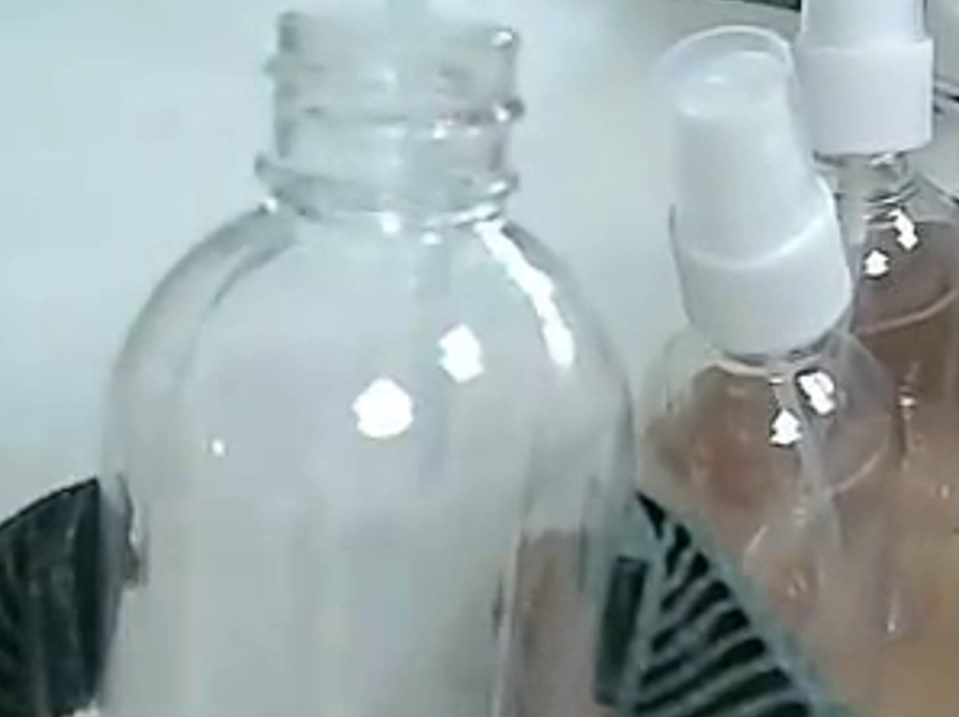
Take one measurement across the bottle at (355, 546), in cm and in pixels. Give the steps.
Actual span ≈ 4.1 cm
Edge pixels: (108, 533), (606, 560)
Span in the image = √((606 − 108)² + (560 − 533)²) = 499 px
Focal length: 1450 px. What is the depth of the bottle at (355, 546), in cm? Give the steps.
Depth = focal length × actual span ÷ span in the image = 1450 × 4.1 ÷ 499 = 11.9 cm
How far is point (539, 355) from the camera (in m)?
0.11
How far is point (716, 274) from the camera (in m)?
0.20
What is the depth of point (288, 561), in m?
0.11
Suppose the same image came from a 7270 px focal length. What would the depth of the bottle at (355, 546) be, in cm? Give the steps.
Depth = focal length × actual span ÷ span in the image = 7270 × 4.1 ÷ 499 = 59.7 cm
